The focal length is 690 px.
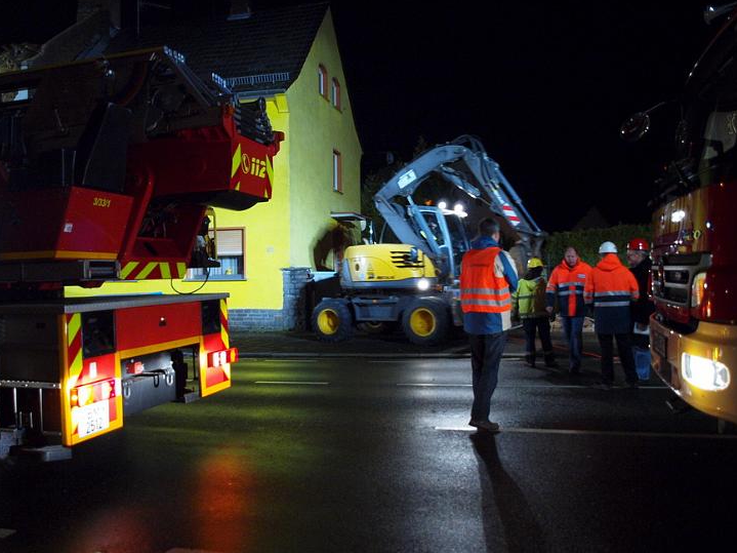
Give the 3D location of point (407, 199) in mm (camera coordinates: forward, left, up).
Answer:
(15315, -863, 1708)

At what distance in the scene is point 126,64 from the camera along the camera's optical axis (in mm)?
5454

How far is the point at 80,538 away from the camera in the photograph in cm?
399

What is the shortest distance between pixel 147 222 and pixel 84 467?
2223 mm

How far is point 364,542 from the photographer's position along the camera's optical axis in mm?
3867

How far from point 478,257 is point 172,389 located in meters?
2.99

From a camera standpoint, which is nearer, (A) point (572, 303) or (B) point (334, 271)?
(A) point (572, 303)

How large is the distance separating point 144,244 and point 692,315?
14.8 feet

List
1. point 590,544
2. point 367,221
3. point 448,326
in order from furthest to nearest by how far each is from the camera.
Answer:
point 367,221 > point 448,326 > point 590,544

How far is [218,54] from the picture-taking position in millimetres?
20016

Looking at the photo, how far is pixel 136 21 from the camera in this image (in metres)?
20.9

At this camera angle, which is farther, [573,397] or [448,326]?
[448,326]

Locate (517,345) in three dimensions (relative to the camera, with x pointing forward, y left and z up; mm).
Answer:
(13718, -2955, -1368)

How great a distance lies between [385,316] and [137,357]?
9573mm

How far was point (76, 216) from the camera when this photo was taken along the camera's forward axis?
4.86 metres

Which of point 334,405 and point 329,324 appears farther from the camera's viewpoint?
point 329,324

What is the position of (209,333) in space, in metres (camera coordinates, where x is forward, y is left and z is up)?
(6.19, 1.45, -0.52)

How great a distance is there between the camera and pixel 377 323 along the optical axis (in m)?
15.8

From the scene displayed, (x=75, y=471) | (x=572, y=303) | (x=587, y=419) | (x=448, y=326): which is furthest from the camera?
(x=448, y=326)

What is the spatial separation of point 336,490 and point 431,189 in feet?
71.6

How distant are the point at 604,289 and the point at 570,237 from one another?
17.2 metres

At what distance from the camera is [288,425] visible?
22.2ft

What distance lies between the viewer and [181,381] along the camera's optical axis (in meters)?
5.90
